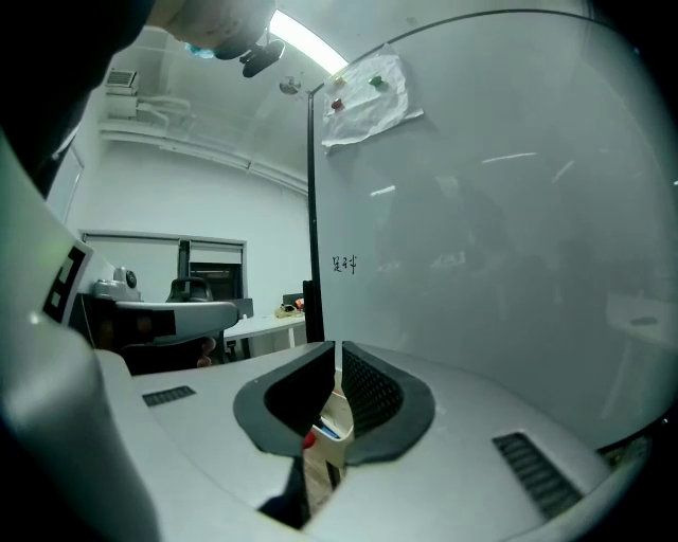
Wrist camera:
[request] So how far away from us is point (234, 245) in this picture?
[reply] 6.8 feet.
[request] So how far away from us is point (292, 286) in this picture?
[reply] 8.6 feet.
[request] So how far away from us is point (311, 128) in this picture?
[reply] 1.1 feet.
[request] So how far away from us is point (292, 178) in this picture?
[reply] 8.4 feet.
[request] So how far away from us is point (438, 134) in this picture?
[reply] 0.5 feet.
